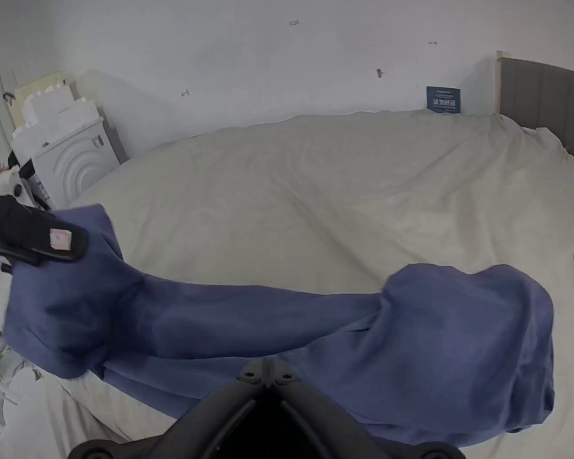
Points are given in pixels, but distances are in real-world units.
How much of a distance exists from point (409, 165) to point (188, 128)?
48.24 inches

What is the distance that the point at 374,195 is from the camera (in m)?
0.384

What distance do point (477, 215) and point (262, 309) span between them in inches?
12.96

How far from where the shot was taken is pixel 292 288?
26.9cm

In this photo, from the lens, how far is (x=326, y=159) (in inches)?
21.22

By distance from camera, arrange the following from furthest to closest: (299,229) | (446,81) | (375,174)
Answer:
1. (446,81)
2. (375,174)
3. (299,229)

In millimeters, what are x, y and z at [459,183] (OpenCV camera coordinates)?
(309, -89, 371)

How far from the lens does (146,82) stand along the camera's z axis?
1.122 meters

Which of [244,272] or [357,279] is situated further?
[244,272]

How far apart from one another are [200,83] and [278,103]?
0.431 meters

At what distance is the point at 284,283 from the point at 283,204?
0.169 metres

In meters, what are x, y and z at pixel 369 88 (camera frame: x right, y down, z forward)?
(0.379, -0.648, 0.983)

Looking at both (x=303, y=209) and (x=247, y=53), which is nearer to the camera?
(x=303, y=209)

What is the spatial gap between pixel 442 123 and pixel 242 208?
2.467 ft

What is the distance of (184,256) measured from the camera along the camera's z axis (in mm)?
352

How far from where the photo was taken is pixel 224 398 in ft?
0.215

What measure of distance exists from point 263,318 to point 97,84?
1.880 metres

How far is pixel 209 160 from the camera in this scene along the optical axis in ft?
2.393

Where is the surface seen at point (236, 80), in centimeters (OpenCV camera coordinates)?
(-23.5, -74.4, 107.0)

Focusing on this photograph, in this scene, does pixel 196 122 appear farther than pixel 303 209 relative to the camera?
Yes

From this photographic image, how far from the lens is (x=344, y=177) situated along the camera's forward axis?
453 millimetres

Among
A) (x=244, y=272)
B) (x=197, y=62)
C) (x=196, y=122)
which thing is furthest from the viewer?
(x=196, y=122)

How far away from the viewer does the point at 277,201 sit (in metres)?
0.424
